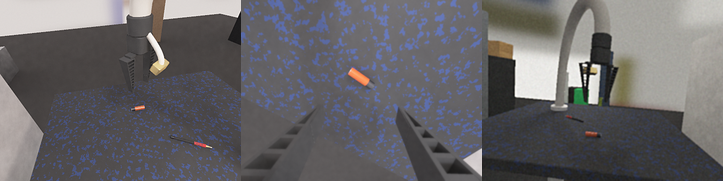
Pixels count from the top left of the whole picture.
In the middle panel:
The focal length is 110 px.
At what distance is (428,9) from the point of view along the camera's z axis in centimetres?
16.7

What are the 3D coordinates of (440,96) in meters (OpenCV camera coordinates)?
(0.159, 0.012, 0.222)

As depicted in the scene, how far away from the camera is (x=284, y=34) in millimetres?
186

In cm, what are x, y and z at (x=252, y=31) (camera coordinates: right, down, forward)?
(-18.0, -9.7, 18.5)

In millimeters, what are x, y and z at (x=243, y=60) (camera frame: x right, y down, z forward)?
(-215, -55, 205)

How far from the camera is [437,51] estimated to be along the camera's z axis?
0.622ft

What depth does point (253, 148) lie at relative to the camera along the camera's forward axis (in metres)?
1.365

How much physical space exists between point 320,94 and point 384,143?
0.636 feet

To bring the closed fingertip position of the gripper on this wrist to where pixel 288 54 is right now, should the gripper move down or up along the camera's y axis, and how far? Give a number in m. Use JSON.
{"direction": "up", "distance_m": 0.085}

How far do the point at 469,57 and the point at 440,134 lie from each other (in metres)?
0.173

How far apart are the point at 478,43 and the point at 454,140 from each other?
0.215 m

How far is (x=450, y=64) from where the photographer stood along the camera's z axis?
19.7 centimetres

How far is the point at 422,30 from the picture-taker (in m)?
0.178

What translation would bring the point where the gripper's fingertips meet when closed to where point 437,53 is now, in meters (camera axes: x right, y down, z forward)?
(0.131, -0.084, 0.086)

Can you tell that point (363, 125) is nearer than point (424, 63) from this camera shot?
No

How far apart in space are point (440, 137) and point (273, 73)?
387 mm

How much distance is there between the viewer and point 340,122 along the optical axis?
255 mm

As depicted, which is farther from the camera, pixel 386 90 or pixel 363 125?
pixel 363 125

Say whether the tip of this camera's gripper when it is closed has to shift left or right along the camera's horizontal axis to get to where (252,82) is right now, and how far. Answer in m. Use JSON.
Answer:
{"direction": "left", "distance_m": 0.216}

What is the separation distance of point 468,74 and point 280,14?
1.097ft

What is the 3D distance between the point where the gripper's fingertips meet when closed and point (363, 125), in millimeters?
163

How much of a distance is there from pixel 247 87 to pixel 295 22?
0.169 meters

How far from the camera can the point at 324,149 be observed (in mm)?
1333

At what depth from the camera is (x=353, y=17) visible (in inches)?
6.82
